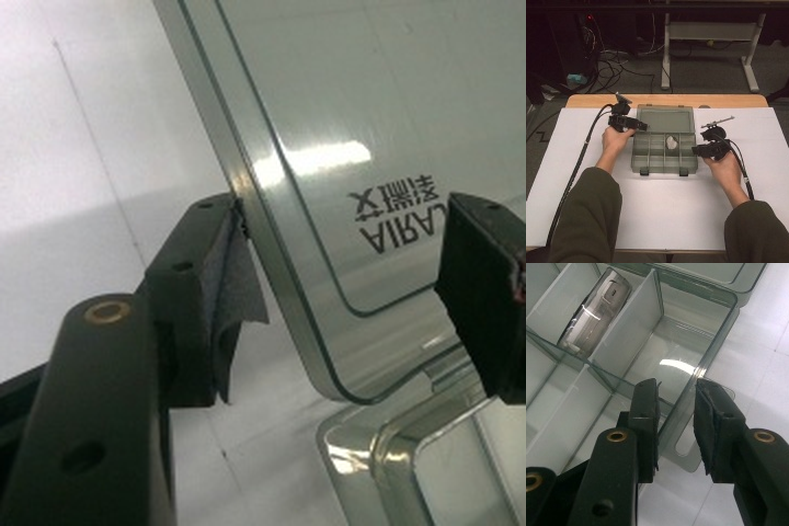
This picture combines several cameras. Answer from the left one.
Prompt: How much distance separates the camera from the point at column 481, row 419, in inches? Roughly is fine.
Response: 5 inches

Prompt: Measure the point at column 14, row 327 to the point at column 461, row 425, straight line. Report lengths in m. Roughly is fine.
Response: 0.11 metres

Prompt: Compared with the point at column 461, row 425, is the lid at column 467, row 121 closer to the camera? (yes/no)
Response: no

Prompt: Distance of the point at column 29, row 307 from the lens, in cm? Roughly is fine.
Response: 10 centimetres

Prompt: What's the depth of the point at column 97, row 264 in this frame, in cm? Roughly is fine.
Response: 11 centimetres

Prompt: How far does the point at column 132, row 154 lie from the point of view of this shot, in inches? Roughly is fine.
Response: 5 inches

